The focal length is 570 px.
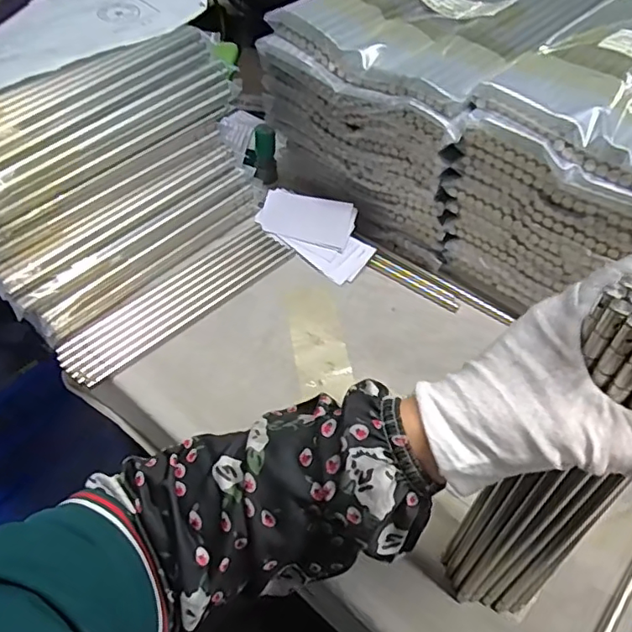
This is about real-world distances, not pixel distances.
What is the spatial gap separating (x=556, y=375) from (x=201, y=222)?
0.371 meters

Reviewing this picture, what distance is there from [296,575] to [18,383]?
673 millimetres

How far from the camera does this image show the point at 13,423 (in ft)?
2.723

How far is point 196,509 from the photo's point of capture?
0.894 ft

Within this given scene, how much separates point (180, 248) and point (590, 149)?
1.087ft

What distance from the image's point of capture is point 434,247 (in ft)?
1.729

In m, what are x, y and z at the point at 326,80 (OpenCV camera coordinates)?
(0.006, -0.185, 0.464)

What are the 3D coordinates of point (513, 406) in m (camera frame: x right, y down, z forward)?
(0.078, 0.037, 0.234)

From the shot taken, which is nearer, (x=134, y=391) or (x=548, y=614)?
(x=548, y=614)

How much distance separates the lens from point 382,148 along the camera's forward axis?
1.592 ft

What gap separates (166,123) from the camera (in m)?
0.461

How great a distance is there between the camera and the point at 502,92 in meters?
0.416

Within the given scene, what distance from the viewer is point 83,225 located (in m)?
0.439

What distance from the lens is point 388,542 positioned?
27.0 centimetres

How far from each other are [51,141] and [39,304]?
12.5cm

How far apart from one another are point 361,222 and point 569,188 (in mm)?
194

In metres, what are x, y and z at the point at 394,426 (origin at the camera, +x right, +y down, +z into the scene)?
(0.035, 0.050, 0.256)

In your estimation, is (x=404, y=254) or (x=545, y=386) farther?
(x=404, y=254)

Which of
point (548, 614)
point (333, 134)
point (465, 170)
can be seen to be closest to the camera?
point (548, 614)

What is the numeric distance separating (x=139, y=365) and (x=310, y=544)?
0.828 ft

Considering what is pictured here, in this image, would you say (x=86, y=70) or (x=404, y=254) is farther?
(x=404, y=254)

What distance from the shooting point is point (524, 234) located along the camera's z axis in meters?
0.458

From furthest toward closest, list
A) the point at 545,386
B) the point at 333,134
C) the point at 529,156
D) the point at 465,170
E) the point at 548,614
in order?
the point at 333,134
the point at 465,170
the point at 529,156
the point at 548,614
the point at 545,386
